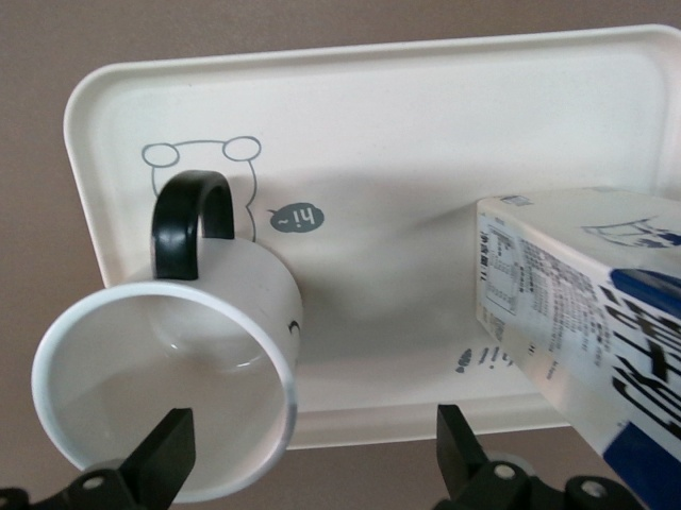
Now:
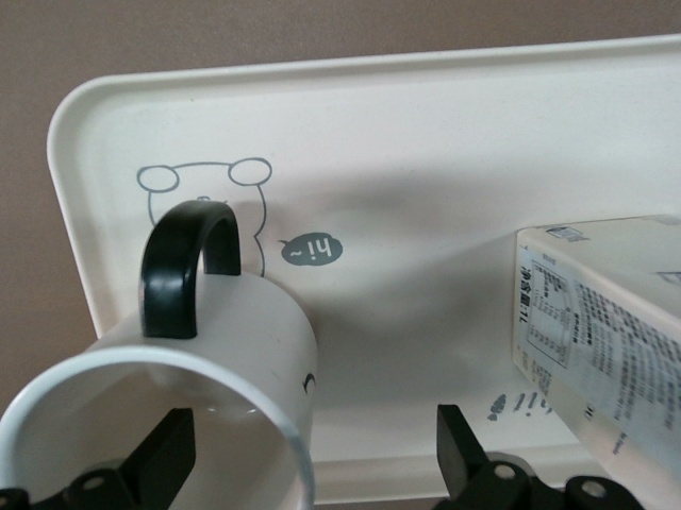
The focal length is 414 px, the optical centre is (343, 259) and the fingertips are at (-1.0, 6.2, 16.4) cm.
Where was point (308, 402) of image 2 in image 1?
[292, 341]
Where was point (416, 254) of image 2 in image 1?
[389, 221]
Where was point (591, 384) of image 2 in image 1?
[532, 325]
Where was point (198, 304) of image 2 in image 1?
[199, 256]
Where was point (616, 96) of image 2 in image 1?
[559, 81]
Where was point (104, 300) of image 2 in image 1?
[113, 264]
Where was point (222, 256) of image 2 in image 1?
[218, 221]
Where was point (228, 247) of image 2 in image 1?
[223, 212]
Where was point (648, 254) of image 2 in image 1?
[578, 213]
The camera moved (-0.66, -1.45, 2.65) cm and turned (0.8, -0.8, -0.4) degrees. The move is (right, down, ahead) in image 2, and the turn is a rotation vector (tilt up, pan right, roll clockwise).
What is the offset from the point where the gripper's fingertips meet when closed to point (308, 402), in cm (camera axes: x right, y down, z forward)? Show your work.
Same point in image 1: (292, 341)
Lens distortion: small
With the camera's turn undone = (292, 341) rotated by (-0.8, 0.8, 0.4) degrees = (297, 347)
Parallax in y = 347 - 402 = -55 px
Pixels from centre = 347 - 259 = 88 px
Depth = (focal length * move down - pixels from centre * move ahead) / parallax = (414 * (-1.45) - 88 * 2.65) / (-55) = (-600.3 - 233.2) / (-55) = -833.5 / (-55) = 15.2 cm
Right of the camera = (x - centre x) * depth / focal length = (308 - 343) * 15.2 / 414 = -1.3 cm
Down from the camera = (y - centre y) * depth / focal length = (402 - 259) * 15.2 / 414 = 5.3 cm
From the fingertips = (right, down, depth) - fingertips = (-1.3, 5.3, 15.2) - (-1.0, 6.2, 16.4) = (-0.3, -0.9, -1.2) cm
Between the fingers? maybe
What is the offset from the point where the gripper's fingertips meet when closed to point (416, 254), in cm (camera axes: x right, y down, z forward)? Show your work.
Same point in image 1: (389, 221)
Lens distortion: small
With the camera's turn undone = (389, 221) rotated by (-0.8, 0.8, 0.4) degrees = (395, 227)
Parallax in y = 227 - 254 = -27 px
Pixels from centre = 227 - 259 = -32 px
Depth = (focal length * move down - pixels from centre * move ahead) / parallax = (414 * (-1.45) - (-32) * 2.65) / (-27) = (-600.3 - (-84.8)) / (-27) = -515.5 / (-27) = 19.1 cm
Right of the camera = (x - centre x) * depth / focal length = (416 - 343) * 19.1 / 414 = 3.4 cm
Down from the camera = (y - centre y) * depth / focal length = (254 - 259) * 19.1 / 414 = -0.2 cm
From the fingertips = (right, down, depth) - fingertips = (3.4, -0.2, 19.1) - (-1.0, 6.2, 16.4) = (4.4, -6.4, 2.7) cm
Between the fingers? no
